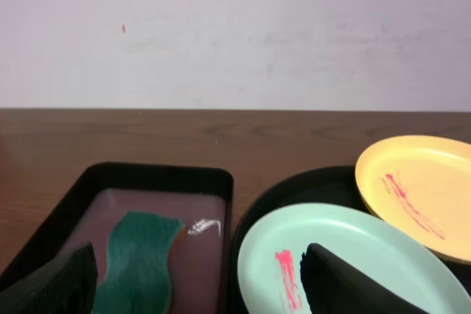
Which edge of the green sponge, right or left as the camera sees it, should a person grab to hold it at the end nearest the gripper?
Right.
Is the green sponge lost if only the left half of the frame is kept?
No.
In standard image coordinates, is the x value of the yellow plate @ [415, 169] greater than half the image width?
Yes.
